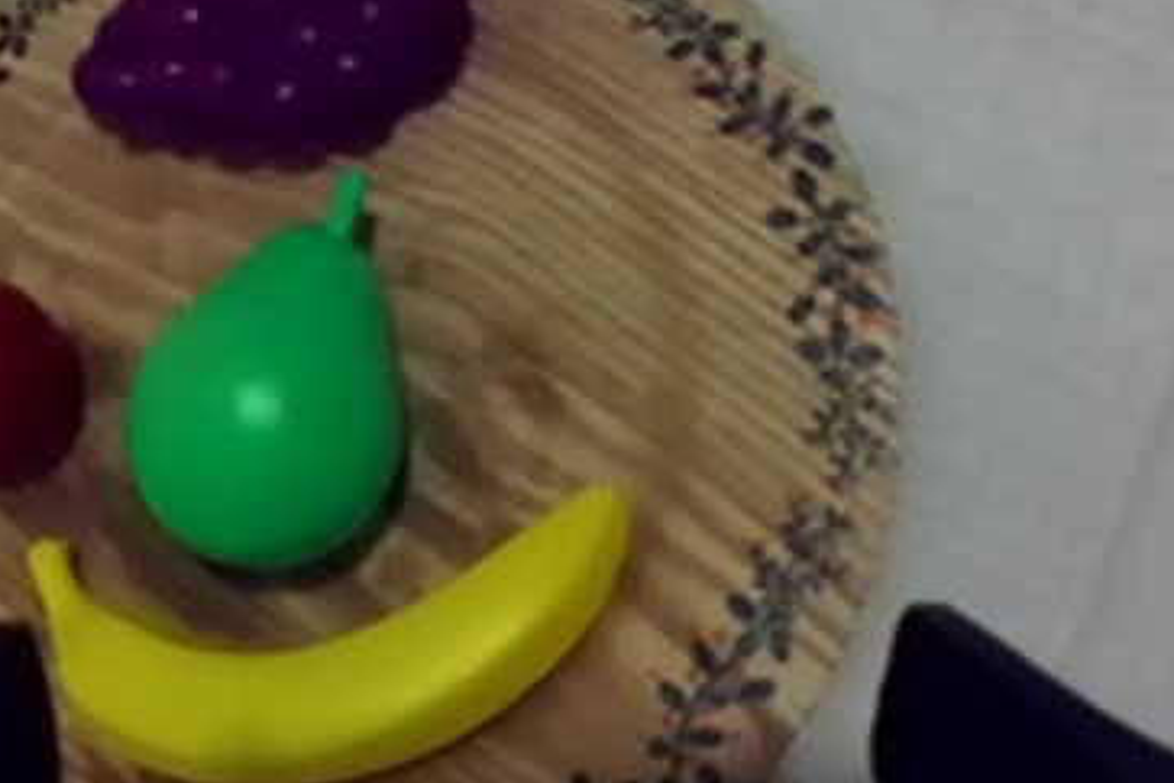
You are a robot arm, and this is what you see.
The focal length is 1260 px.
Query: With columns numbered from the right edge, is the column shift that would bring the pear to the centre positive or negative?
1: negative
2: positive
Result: 1: negative
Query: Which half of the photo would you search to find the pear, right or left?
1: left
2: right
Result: 1: left
